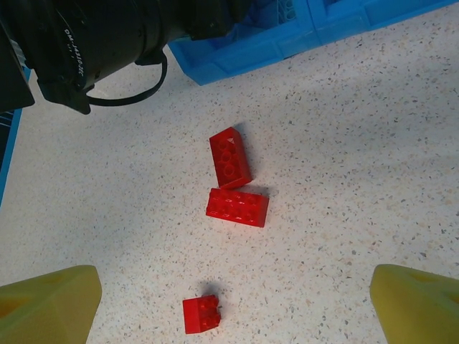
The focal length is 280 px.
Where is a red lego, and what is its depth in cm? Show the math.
Pixel: (228, 154)
Endpoints: (222, 131), (236, 187)
Size in pixels = sqrt((236 - 222)^2 + (187 - 131)^2) = 58 px
True size: about 6.7 cm
Distance = focal length * true size / size in pixels = 280 * 6.7 / 58 = 32.3 cm
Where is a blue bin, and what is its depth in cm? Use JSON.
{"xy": [280, 29], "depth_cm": 26.9}
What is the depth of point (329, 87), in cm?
28.8
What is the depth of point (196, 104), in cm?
38.5
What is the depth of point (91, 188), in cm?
47.2
